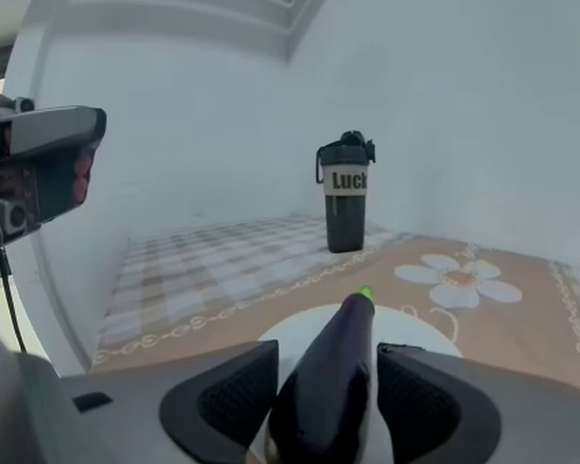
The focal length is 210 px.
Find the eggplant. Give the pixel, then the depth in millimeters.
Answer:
(327, 397), 75 millimeters

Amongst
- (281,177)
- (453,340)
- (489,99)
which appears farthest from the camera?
(281,177)

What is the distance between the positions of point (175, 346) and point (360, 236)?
33.7 centimetres

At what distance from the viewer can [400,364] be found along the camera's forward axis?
7.0 centimetres

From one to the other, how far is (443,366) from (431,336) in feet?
0.358

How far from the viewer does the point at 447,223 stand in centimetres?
40.7

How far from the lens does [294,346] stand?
0.154 meters

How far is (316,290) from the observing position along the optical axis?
0.834ft

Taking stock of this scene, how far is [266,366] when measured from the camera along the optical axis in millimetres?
92

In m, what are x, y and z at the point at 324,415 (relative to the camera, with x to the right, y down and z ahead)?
(0.012, 0.077, 0.067)

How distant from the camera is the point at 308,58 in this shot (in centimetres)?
71.3

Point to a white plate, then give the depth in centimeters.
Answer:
(424,334), 14.4 centimeters

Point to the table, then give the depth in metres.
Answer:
(204,259), 0.406 metres

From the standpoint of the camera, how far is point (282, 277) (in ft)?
0.996

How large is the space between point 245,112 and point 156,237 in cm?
56.6

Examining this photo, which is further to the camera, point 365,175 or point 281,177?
point 281,177

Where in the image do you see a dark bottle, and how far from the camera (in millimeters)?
(345, 193), 342 millimeters

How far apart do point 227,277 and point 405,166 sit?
19.52 inches

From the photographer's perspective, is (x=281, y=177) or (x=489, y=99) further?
(x=281, y=177)

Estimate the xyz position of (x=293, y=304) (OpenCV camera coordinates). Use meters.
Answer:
(0.003, 0.083, 0.228)

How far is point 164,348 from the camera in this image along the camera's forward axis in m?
0.166
